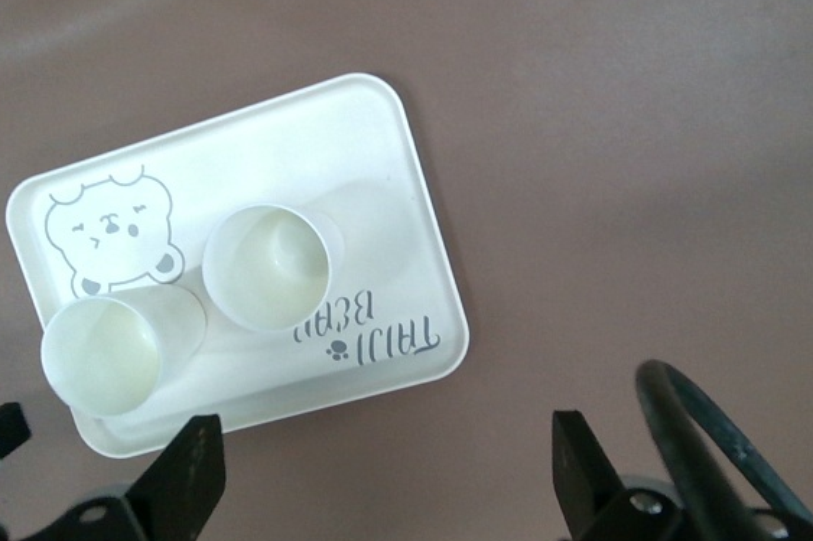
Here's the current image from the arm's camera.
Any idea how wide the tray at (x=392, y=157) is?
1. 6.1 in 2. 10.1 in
2

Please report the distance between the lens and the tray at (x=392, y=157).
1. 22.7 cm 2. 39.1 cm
2

